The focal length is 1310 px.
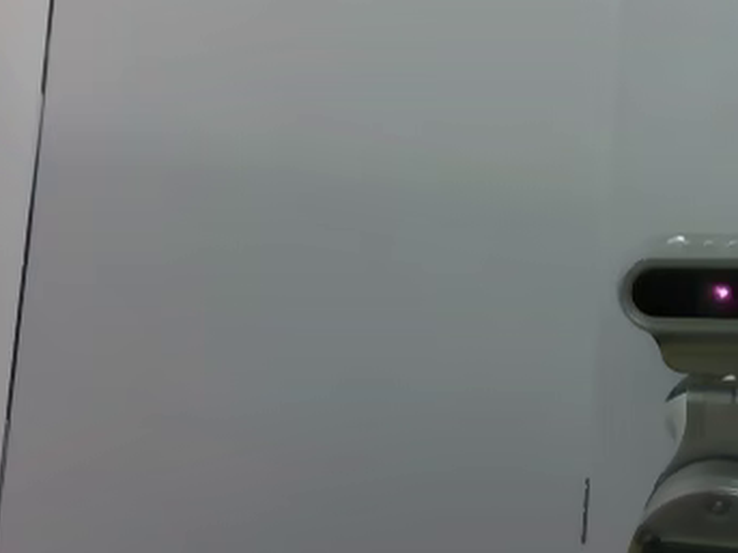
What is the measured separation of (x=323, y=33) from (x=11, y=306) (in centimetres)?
29.6

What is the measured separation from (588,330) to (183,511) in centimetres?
31.3

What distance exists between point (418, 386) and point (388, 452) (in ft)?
0.169

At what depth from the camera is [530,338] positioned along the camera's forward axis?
919 mm

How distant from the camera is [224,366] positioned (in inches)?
37.09

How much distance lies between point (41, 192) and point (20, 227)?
0.029 metres

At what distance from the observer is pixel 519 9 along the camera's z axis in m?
0.922

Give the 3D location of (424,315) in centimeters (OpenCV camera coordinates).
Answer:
(4.0, 2.8, 92.7)

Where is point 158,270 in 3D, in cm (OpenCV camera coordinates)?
(-15.1, -0.5, 94.7)

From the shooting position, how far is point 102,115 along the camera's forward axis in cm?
95.2

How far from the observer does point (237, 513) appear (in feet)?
3.079

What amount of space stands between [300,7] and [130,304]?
0.806ft

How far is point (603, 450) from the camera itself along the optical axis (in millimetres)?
909

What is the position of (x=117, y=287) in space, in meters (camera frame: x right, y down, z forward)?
(-0.180, 0.008, 0.949)

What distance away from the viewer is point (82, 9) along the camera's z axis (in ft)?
3.137

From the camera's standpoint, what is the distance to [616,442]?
2.978ft

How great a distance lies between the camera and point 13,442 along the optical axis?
951 mm

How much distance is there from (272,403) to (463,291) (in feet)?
0.518
